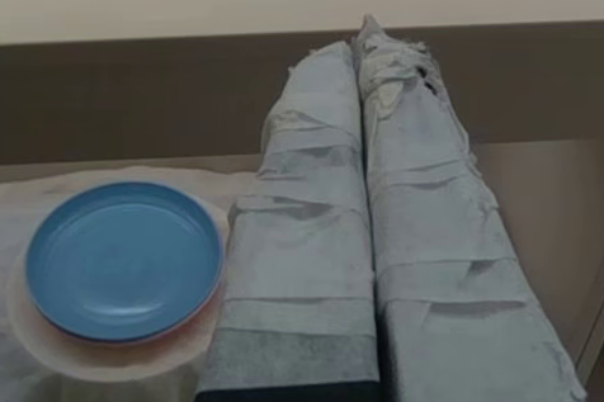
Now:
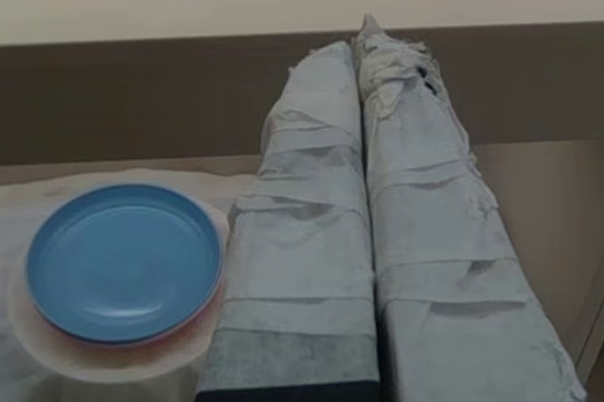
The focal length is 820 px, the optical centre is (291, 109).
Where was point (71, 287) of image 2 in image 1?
[71, 285]
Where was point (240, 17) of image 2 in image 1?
[239, 15]
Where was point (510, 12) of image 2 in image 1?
[512, 10]
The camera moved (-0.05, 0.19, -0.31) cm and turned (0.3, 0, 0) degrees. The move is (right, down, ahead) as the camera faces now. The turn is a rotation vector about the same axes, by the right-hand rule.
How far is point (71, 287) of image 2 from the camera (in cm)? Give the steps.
Match in image 1: (71, 285)
Lens distortion: small
Without the rotation = (71, 285) rotated by (-0.3, 0, 0) degrees = (71, 289)
Disparity in y = 289 − 287 = 2 px, too small to triangulate
Depth ≈ 79.2 cm
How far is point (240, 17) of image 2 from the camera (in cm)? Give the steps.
Match in image 1: (239, 15)
Lens distortion: small
Without the rotation = (239, 15) rotated by (-0.3, 0, 0) degrees = (239, 19)
Disparity in y = 19 − 17 = 2 px, too small to triangulate
Depth ≈ 44.6 cm
